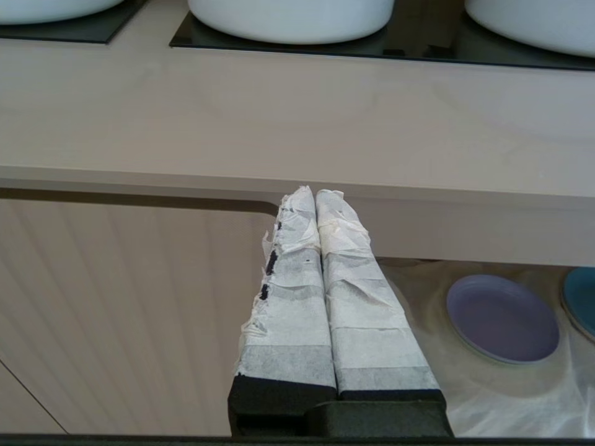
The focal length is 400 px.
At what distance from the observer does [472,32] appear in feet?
2.156

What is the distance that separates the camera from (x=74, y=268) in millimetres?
425

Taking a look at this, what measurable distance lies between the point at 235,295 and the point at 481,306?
1.804 ft

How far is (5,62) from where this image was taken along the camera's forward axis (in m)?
0.481

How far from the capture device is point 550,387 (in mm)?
684

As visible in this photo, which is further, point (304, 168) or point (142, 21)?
point (142, 21)

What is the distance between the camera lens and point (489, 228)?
0.399 m

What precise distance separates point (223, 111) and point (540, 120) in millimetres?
353

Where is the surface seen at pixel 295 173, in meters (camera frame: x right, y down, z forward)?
(-0.002, -0.044, 0.356)

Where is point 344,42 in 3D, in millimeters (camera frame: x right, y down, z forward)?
(69, -265, 597)

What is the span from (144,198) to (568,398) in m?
0.743

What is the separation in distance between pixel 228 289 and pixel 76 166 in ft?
0.652

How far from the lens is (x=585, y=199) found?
1.204 feet

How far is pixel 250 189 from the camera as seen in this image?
13.88 inches

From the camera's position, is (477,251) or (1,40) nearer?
(477,251)

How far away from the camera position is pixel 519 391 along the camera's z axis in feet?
2.227

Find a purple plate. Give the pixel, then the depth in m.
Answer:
(502, 317), 0.775 m

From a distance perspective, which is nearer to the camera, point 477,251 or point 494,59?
point 477,251
